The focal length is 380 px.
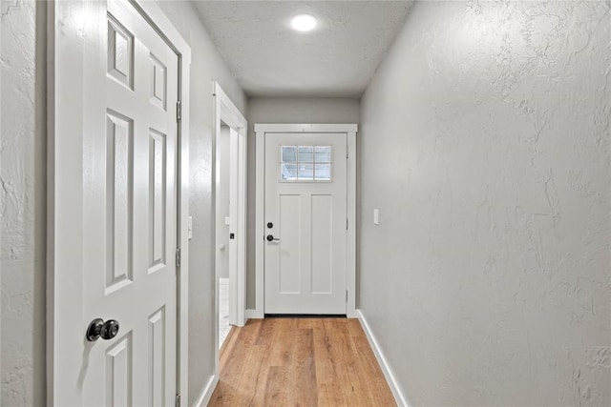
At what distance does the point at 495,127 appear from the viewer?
1.15m

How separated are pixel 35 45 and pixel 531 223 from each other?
127 centimetres

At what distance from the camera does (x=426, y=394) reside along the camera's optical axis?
179cm

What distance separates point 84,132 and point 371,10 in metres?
1.70

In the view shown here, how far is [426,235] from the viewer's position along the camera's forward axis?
5.97 ft

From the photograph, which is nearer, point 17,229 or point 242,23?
point 17,229

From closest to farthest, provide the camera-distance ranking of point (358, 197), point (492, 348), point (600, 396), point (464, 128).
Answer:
point (600, 396)
point (492, 348)
point (464, 128)
point (358, 197)

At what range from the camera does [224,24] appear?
2.25 m

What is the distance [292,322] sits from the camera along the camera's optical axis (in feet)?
12.3

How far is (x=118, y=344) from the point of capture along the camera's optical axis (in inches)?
50.5

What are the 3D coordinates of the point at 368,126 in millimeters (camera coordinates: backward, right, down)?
(-3439, 574, -709)

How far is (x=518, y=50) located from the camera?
102cm

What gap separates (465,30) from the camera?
137 centimetres

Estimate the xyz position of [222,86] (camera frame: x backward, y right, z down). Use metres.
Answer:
(-2.76, -0.61, -0.86)

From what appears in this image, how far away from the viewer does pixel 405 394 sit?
216 cm

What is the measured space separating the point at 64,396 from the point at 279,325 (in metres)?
2.80

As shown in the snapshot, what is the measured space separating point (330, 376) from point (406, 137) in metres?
1.70

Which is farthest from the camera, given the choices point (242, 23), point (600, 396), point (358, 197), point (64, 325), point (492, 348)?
point (358, 197)

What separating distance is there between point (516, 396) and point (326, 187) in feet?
9.78

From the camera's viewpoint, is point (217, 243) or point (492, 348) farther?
point (217, 243)

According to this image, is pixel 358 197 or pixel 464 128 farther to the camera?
pixel 358 197

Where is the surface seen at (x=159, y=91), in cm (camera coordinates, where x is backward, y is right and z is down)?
(-160, -62, -48)

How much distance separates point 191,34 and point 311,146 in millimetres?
2044
